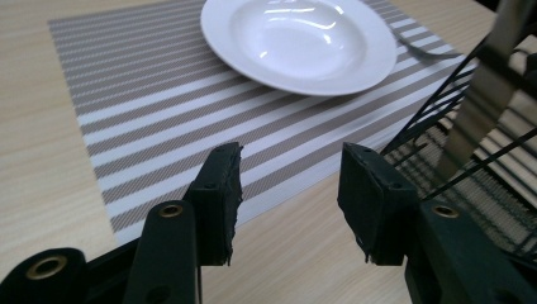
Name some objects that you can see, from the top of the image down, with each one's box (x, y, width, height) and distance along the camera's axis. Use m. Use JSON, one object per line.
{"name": "white plate", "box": [201, 0, 195, 96], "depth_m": 0.319}
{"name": "striped placemat", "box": [49, 0, 411, 243], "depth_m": 0.254}
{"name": "metal fork", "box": [390, 28, 71, 33], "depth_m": 0.354}
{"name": "black wire mesh basket", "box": [381, 43, 156, 224], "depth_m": 0.252}

